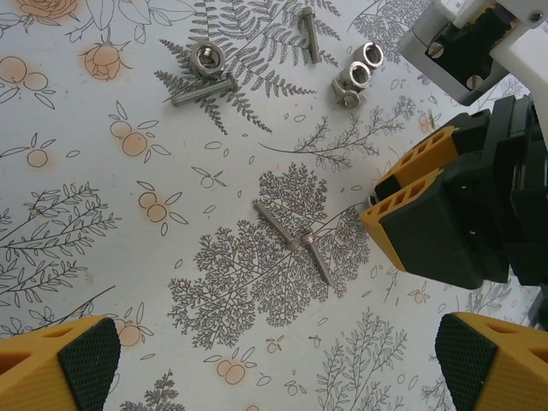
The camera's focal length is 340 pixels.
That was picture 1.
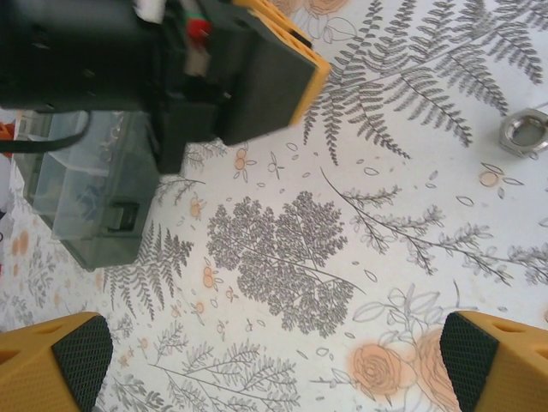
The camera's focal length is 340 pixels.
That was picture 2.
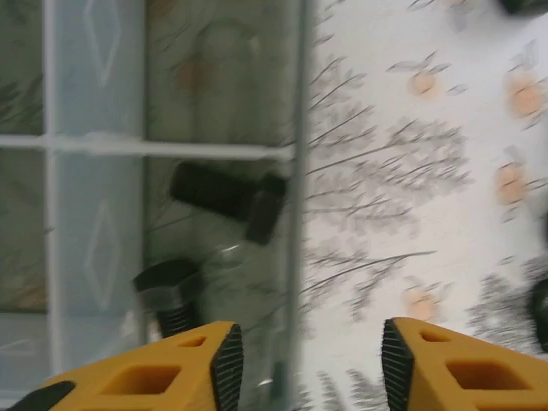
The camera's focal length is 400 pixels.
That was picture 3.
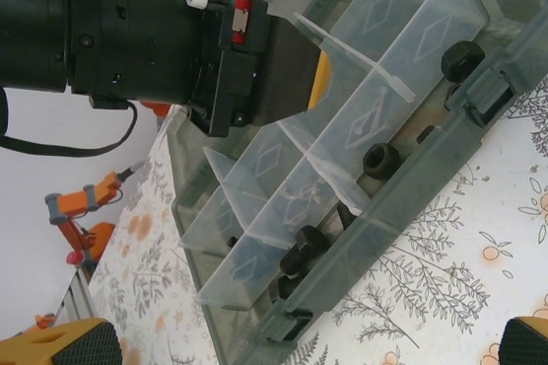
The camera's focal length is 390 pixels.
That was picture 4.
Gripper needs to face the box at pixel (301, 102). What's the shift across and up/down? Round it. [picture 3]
In the plane perpendicular to the gripper's axis, the tool must move to align with the box at pixel (301, 102) by 0.00 m to the left and 0.05 m up.
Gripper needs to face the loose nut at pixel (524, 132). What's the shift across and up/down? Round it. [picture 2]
To center the loose nut at pixel (524, 132) on the tool axis, the gripper moves 0.11 m to the right and 0.04 m up.
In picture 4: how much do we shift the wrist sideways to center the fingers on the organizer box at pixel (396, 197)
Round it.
The left-right offset of the organizer box at pixel (396, 197) with respect to the end effector is 0.05 m to the right.
